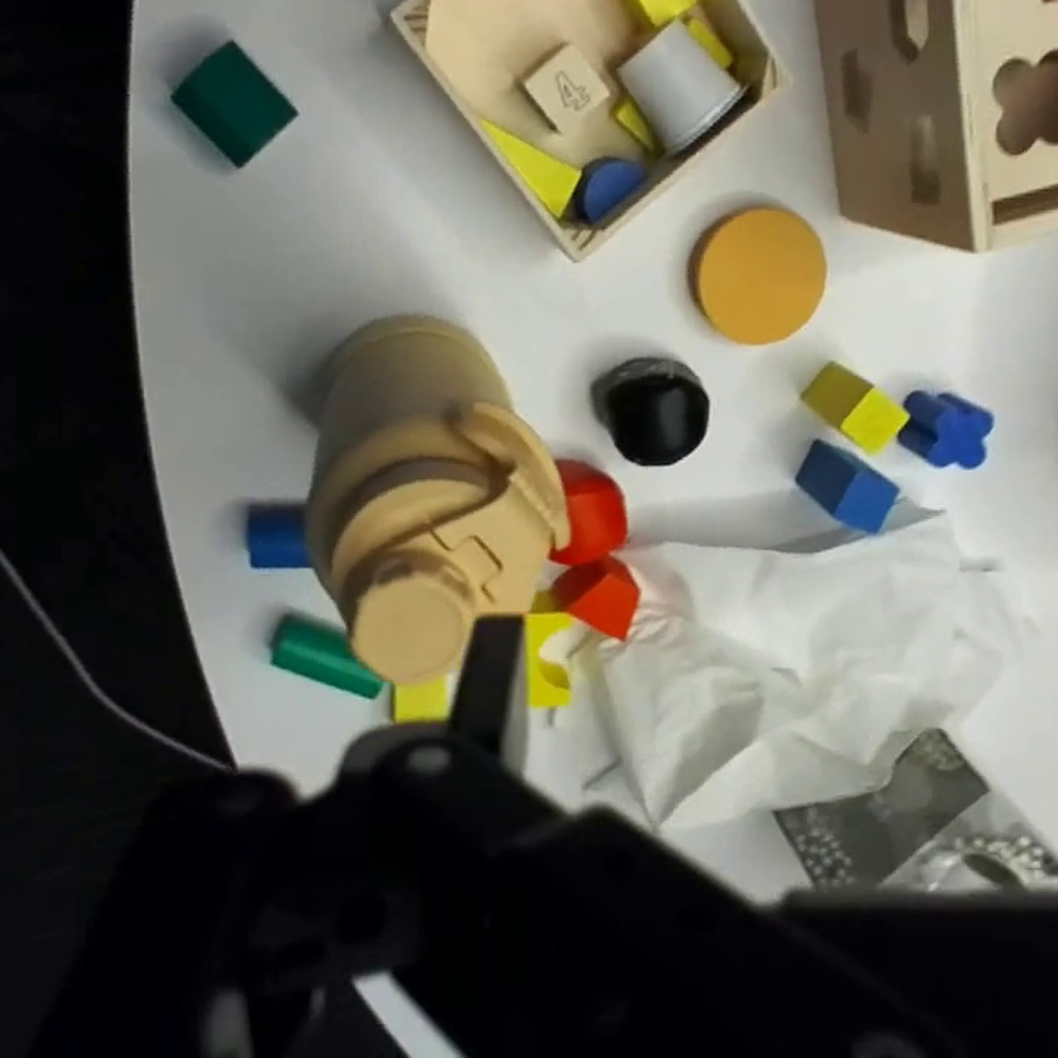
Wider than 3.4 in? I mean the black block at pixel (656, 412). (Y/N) N
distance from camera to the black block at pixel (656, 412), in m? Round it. 0.56 m
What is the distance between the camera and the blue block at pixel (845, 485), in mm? 584 mm
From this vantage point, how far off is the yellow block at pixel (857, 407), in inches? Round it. 22 in
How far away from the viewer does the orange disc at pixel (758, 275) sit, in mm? 573 mm
